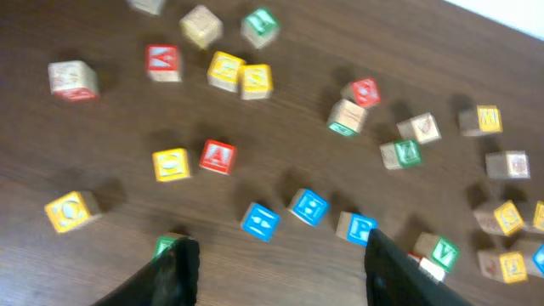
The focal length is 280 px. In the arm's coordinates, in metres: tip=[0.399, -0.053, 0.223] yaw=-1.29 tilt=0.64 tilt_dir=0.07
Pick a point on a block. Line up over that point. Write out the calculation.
Block: at (72, 76)
Going straight down, the gripper lands at: (240, 216)
Offset right in the image ~ -0.180 m
Offset up in the image ~ 0.142 m
Image right, in the arm's axes = (cos(yaw), sin(yaw)) = (cos(-1.29), sin(-1.29)) = (0.277, -0.961)
Image up, in the arm's axes = (-sin(yaw), cos(yaw)) = (0.961, 0.277)
Move = offset right * image right + offset up * image up = -0.180 * (0.277, -0.961) + 0.142 * (0.961, 0.277) = (0.087, 0.212) m
Goal = tip + move = (0.399, -0.053) + (0.087, 0.212) = (0.486, 0.159) m
Distance to move = sqrt(0.087**2 + 0.212**2) = 0.229 m
Lined up to begin with (within 0.02 m)? 0.229 >= 0.02, so no
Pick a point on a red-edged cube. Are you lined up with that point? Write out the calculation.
Red-edged cube: at (219, 152)
Going straight down, the gripper lands at: (240, 216)
Offset right in the image ~ -0.025 m
Offset up in the image ~ 0.068 m
Image right, in the arm's axes = (cos(yaw), sin(yaw)) = (cos(-1.29), sin(-1.29)) = (0.277, -0.961)
Image up, in the arm's axes = (-sin(yaw), cos(yaw)) = (0.961, 0.277)
Move = offset right * image right + offset up * image up = -0.025 * (0.277, -0.961) + 0.068 * (0.961, 0.277) = (0.058, 0.043) m
Goal = tip + move = (0.399, -0.053) + (0.058, 0.043) = (0.457, -0.010) m
Distance to move = sqrt(0.058**2 + 0.043**2) = 0.072 m
Lined up (within 0.02 m)? 0.072 >= 0.02, so no
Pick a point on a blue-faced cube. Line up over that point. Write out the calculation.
Blue-faced cube: at (308, 207)
Going straight down, the gripper lands at: (240, 216)
Offset right in the image ~ 0.073 m
Offset up in the image ~ 0.010 m
Image right, in the arm's axes = (cos(yaw), sin(yaw)) = (cos(-1.29), sin(-1.29)) = (0.277, -0.961)
Image up, in the arm's axes = (-sin(yaw), cos(yaw)) = (0.961, 0.277)
Move = offset right * image right + offset up * image up = 0.073 * (0.277, -0.961) + 0.010 * (0.961, 0.277) = (0.030, -0.067) m
Goal = tip + move = (0.399, -0.053) + (0.030, -0.067) = (0.429, -0.120) m
Distance to move = sqrt(0.030**2 + (-0.067)**2) = 0.073 m
Lined up to begin with (within 0.02 m)? 0.073 >= 0.02, so no
